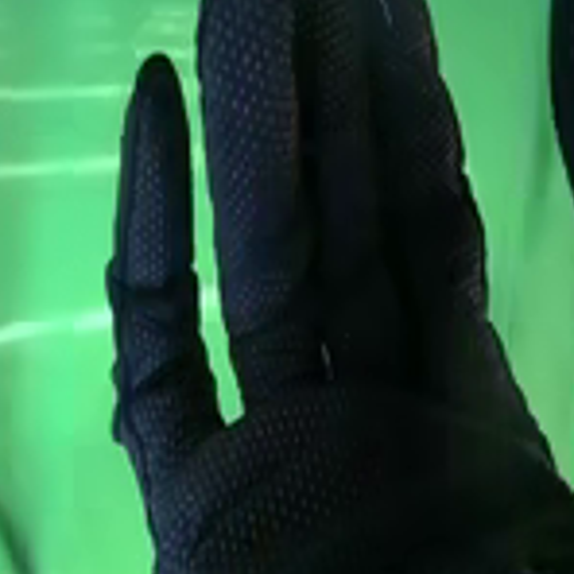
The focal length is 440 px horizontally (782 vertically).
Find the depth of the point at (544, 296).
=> Roughly 101.5 centimetres
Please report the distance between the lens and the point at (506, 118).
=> Roughly 88.7 centimetres
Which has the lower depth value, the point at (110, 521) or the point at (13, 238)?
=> The point at (13, 238)
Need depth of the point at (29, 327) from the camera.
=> Roughly 82.2 centimetres
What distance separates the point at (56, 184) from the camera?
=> Roughly 76.9 centimetres
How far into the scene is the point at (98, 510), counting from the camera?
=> Roughly 93.2 centimetres
